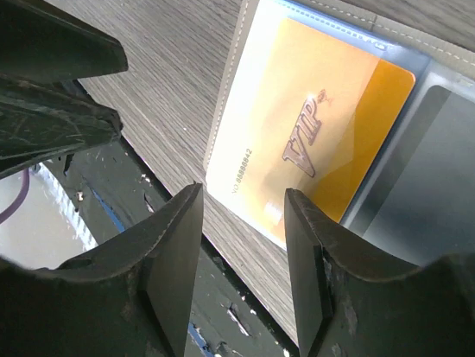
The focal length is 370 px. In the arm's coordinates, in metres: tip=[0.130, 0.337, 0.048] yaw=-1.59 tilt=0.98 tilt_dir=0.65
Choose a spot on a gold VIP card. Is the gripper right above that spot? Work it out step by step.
Gold VIP card: at (319, 94)
Going straight down, the gripper lands at: (267, 188)
Error right in the image: about 0.025 m
Error up in the image: about 0.040 m
Image right, in the arm's axes = (cos(yaw), sin(yaw)) = (cos(-1.59), sin(-1.59)) = (-0.019, -1.000)
Image up, in the arm's axes = (-sin(yaw), cos(yaw)) = (1.000, -0.019)
Move = error right * image right + error up * image up = 0.025 * (-0.019, -1.000) + 0.040 * (1.000, -0.019) = (0.040, -0.026) m
New position = tip + move = (0.130, 0.337) + (0.040, -0.026) = (0.170, 0.311) m
Length of the move = sqrt(0.040^2 + (-0.026)^2) = 0.048 m
Lined up (within 0.02 m)? 0.048 >= 0.02, so no
